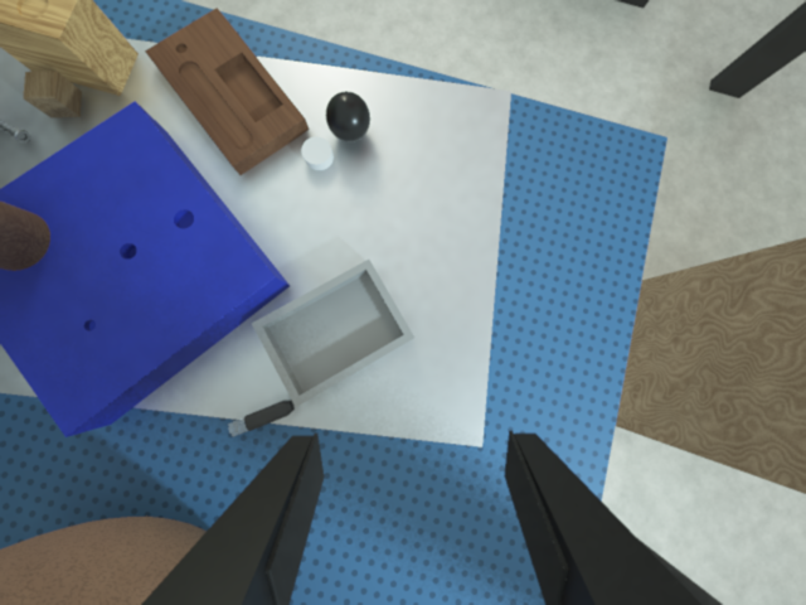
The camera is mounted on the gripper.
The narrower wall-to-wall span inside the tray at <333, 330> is 2.7 inches.
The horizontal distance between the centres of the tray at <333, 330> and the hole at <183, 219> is 6.1 inches.
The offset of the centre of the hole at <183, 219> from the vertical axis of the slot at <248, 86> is 5.8 inches.
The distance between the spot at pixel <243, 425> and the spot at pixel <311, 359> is 3.1 inches.
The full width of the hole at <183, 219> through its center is 0.7 inches.
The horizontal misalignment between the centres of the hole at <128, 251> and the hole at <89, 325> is 2.6 inches.
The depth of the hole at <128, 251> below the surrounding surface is 0.4 inches.
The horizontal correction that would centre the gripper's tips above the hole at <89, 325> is 9.8 inches.
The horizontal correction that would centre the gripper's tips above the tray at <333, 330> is 2.8 inches.
